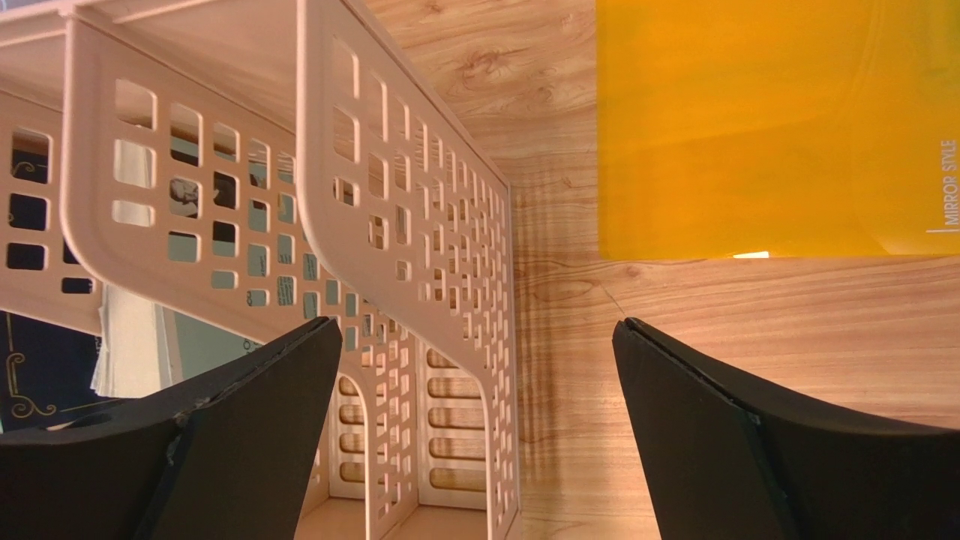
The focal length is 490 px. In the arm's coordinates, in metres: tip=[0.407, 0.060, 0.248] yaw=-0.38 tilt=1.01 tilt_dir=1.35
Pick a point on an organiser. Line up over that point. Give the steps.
Organiser: at (161, 72)
Going straight down, the gripper lands at: (550, 322)
Gap right in the picture ≈ -0.111 m
Gap up in the picture ≈ 0.089 m
Picture right, in the arm's axes = (cos(yaw), sin(yaw)) = (cos(-0.38), sin(-0.38)) = (0.929, -0.371)
Picture up, in the arm's axes = (-sin(yaw), cos(yaw)) = (0.371, 0.929)
Move = gap right × picture right + gap up × picture up = -0.111 × (0.929, -0.371) + 0.089 × (0.371, 0.929) = (-0.070, 0.124) m
Target = tip + move = (0.407, 0.060) + (-0.070, 0.124) = (0.337, 0.184) m
Distance to move = √((-0.070)² + 0.124²) = 0.142 m
Lined up before moving (within 0.02 m)? 0.142 ≥ 0.02, so no
